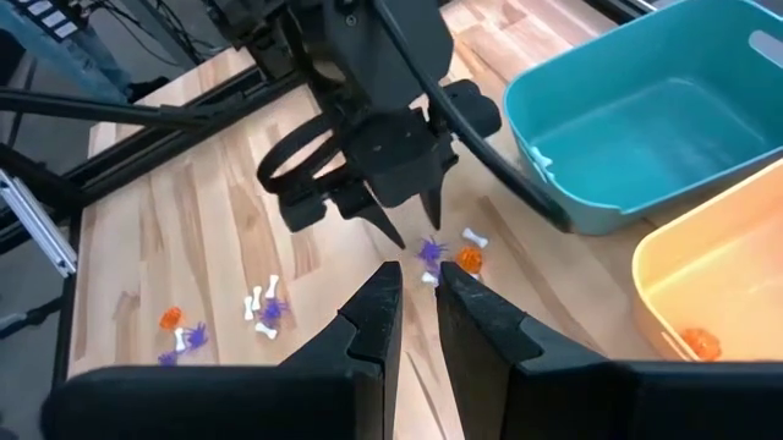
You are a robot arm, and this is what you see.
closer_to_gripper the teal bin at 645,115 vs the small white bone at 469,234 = small white bone
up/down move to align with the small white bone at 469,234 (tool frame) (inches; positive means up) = -3.5
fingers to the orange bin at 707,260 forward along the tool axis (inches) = 6.6
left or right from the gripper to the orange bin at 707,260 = right
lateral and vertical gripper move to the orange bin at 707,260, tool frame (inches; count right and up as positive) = 9.0, -3.1
